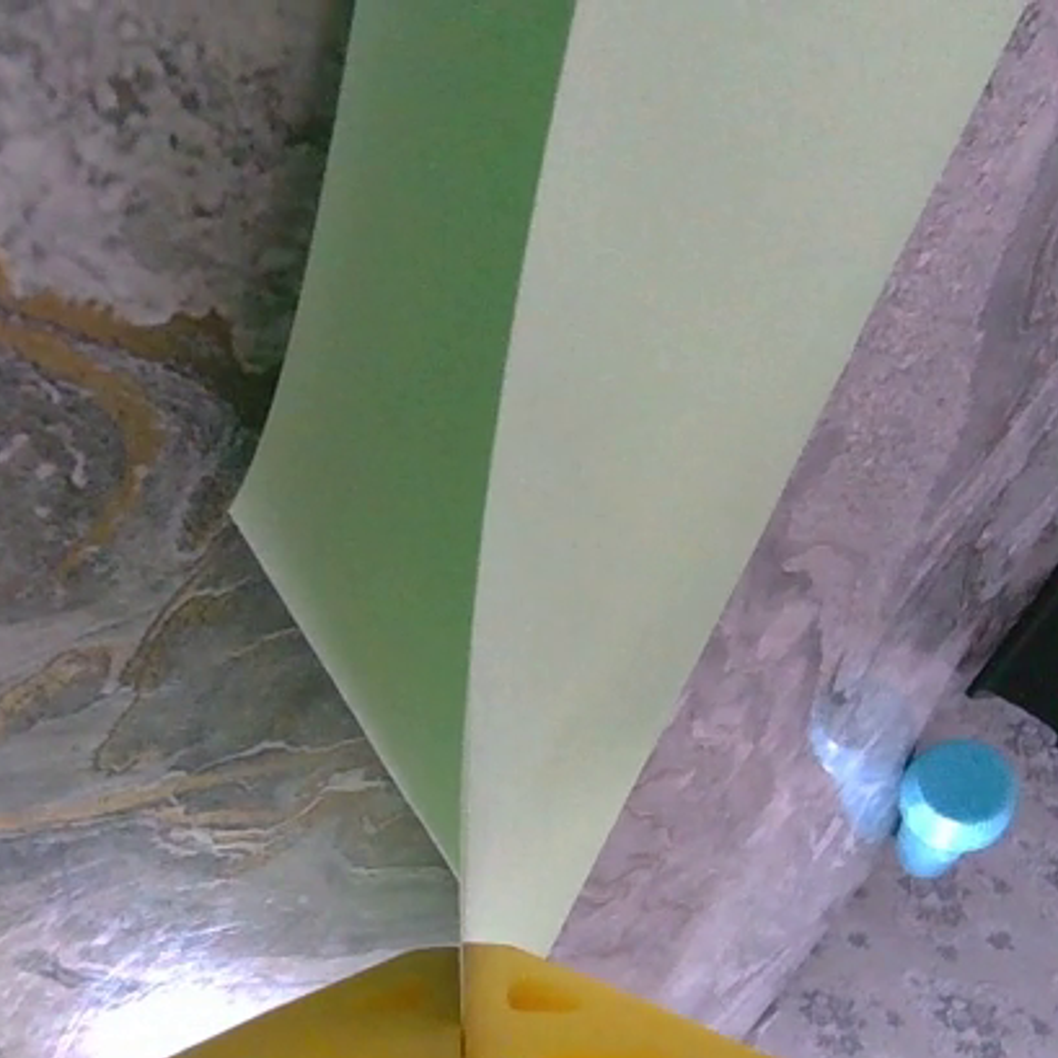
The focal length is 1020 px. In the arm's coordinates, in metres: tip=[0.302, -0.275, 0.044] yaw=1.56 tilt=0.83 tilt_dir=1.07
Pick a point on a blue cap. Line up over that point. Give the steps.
Blue cap: at (960, 782)
Going straight down, the gripper lands at: (260, 807)
Error right in the picture ≈ 0.288 m
Error up in the picture ≈ -0.253 m (measured parallel to the ground, though from here the point appears above the landing spot)
Picture right, in the arm's axes = (cos(yaw), sin(yaw)) = (cos(1.56), sin(1.56)) = (0.011, 1.000)
Picture up, in the arm's axes = (-sin(yaw), cos(yaw)) = (-1.000, 0.011)
Move = error right * picture right + error up * picture up = 0.288 * (0.011, 1.000) + (-0.253) * (-1.000, 0.011) = (0.256, 0.285) m
Target = tip + move = (0.302, -0.275) + (0.256, 0.285) = (0.558, 0.010) m
Length of the move = sqrt(0.256^2 + 0.285^2) = 0.383 m
Lined up already (within 0.02 m)? 0.383 >= 0.02, so no
